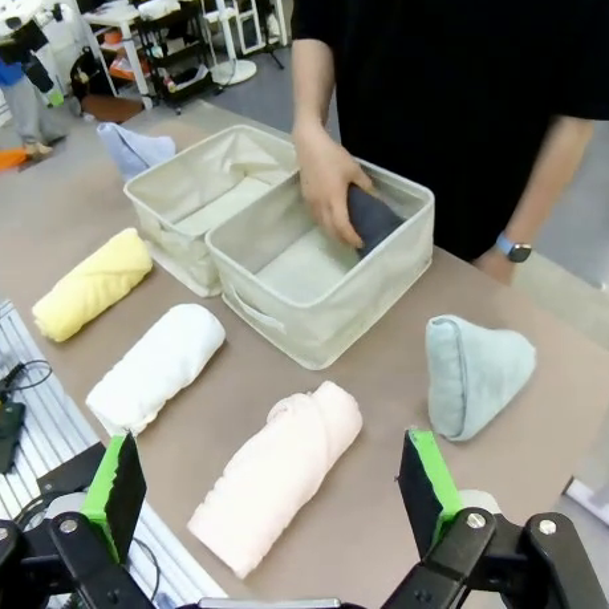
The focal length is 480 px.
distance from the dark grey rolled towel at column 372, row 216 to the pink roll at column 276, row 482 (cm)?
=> 39.5 cm
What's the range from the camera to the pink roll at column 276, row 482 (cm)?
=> 49.5 cm
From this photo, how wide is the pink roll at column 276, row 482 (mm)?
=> 99 mm
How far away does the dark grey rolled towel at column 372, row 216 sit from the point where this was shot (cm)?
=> 68.6 cm
